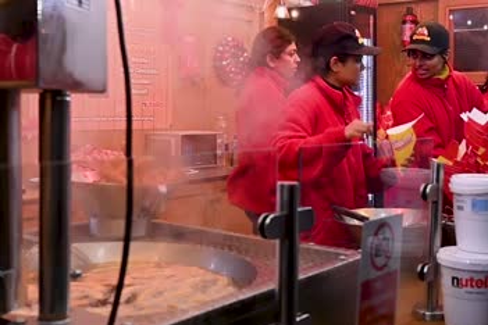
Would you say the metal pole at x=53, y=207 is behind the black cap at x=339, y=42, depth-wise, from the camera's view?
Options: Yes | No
No
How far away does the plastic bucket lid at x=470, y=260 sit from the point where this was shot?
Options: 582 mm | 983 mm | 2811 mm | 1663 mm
2811 mm
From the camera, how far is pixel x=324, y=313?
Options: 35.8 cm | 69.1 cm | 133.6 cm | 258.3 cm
258.3 cm
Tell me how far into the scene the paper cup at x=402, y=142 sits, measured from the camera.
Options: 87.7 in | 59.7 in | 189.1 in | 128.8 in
128.8 in
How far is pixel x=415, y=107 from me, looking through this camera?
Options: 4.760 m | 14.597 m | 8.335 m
4.760 m
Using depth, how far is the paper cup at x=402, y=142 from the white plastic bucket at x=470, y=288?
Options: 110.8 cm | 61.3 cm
61.3 cm
